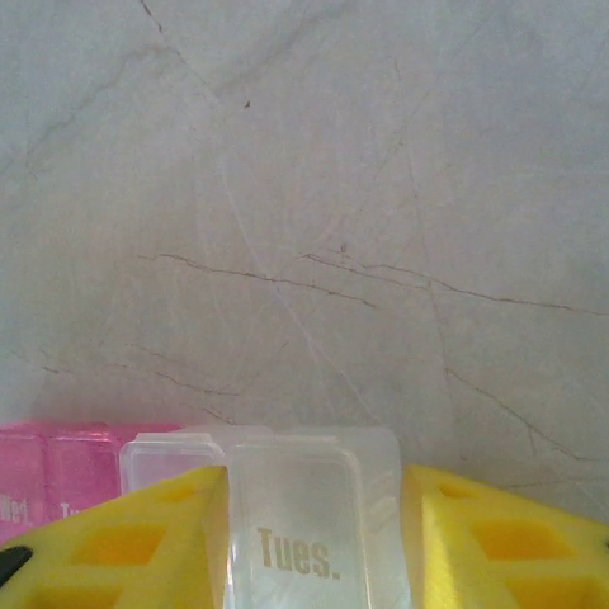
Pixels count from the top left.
sideways move to the pink pill box at 17,476: left: 7.6 centimeters
fingers to the pink pill box at 17,476 forward along the gripper's axis: 2.7 centimeters
